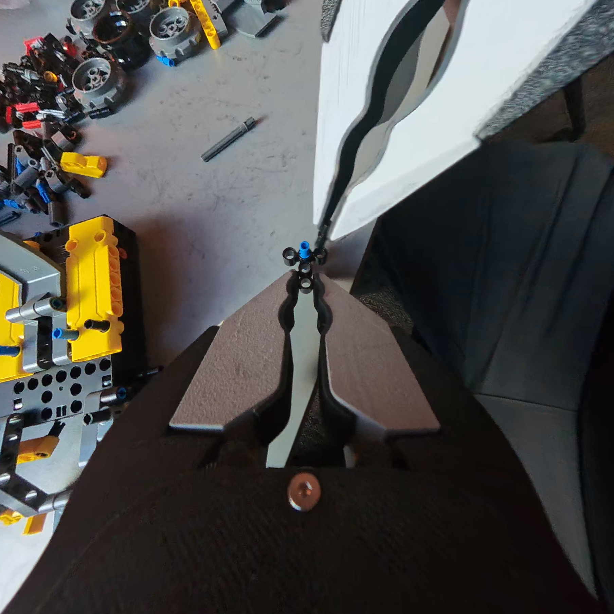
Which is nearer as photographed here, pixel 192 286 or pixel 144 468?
pixel 144 468

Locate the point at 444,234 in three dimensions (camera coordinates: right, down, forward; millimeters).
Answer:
(131, -69, 257)

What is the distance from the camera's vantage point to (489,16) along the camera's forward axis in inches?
2.69

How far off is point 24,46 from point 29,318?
10.64 inches

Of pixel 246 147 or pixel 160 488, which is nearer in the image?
pixel 160 488

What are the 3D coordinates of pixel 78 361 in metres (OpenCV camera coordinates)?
(-0.108, 0.026, 0.132)

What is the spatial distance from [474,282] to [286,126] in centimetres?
20.3

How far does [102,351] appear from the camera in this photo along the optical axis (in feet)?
0.418

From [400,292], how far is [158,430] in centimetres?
26.8

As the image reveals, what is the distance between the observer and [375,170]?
0.097 m

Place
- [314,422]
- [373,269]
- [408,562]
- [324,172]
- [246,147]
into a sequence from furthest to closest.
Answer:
[373,269], [246,147], [314,422], [324,172], [408,562]

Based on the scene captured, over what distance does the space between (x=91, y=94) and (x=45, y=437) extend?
22.2cm

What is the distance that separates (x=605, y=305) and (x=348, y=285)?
0.664ft

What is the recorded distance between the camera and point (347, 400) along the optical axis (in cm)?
7.1

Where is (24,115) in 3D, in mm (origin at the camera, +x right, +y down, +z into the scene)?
(-215, -146, 206)

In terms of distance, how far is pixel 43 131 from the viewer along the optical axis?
7.74 inches

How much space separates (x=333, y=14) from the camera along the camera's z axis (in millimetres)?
85

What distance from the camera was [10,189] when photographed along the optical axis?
19.4 centimetres

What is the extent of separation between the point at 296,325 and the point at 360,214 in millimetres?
69

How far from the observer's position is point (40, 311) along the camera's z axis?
129mm

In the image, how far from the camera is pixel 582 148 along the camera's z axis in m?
0.231

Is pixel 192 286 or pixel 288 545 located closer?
pixel 288 545

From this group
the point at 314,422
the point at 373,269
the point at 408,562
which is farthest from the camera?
the point at 373,269
